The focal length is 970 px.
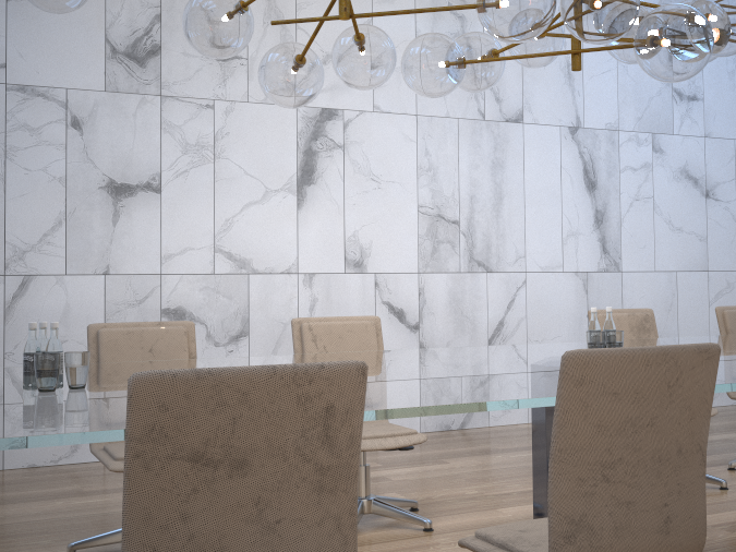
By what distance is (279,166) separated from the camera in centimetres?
716

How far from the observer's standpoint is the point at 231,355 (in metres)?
6.99

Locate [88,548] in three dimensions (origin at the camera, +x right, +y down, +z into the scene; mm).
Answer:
(-1240, 1210, 4427)

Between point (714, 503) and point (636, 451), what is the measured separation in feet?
9.61

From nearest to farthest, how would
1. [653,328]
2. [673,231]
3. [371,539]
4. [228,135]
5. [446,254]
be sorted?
1. [371,539]
2. [653,328]
3. [228,135]
4. [446,254]
5. [673,231]

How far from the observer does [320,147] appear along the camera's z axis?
23.9 ft

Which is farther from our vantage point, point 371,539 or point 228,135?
point 228,135

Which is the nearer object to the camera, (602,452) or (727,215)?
(602,452)

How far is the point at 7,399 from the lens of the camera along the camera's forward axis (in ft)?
9.41

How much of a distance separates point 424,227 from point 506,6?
4.39 m

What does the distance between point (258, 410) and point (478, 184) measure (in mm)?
6057

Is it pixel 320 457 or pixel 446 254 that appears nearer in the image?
pixel 320 457

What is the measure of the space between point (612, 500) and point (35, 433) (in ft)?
4.47

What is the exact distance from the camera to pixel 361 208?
7412mm

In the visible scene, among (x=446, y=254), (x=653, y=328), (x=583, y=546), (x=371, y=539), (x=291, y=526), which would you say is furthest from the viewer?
(x=446, y=254)

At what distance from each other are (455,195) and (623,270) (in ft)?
5.84

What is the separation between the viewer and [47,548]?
14.6 ft

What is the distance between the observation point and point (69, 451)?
655 cm

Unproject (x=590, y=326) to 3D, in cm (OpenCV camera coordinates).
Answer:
(94, 21, 405)

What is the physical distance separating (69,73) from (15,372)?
3318 millimetres

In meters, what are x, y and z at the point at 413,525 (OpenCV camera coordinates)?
(0.22, 1.20, 4.69)

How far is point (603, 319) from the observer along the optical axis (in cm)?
568

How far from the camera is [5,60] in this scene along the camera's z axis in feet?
21.1
